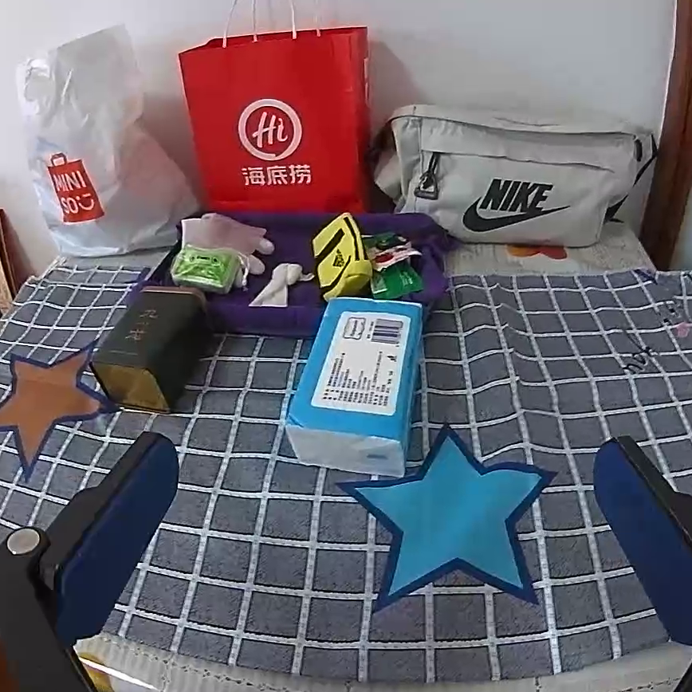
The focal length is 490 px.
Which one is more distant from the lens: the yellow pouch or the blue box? the yellow pouch
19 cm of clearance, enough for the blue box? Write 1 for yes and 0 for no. 1
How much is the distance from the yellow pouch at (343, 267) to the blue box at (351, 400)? 21.4 cm
